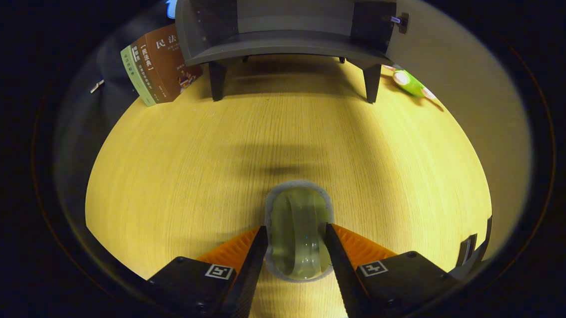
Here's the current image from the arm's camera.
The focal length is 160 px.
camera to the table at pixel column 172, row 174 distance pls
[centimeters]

Around 20.8 cm.

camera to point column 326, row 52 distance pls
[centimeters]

Around 19.0 cm.

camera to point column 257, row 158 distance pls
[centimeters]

Around 21.7 cm.

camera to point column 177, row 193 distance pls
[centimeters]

Around 19.1 cm.

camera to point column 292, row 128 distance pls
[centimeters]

Around 24.5 cm.

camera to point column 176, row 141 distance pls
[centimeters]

Around 24.6 cm.

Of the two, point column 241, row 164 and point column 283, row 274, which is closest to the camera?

Point column 283, row 274.

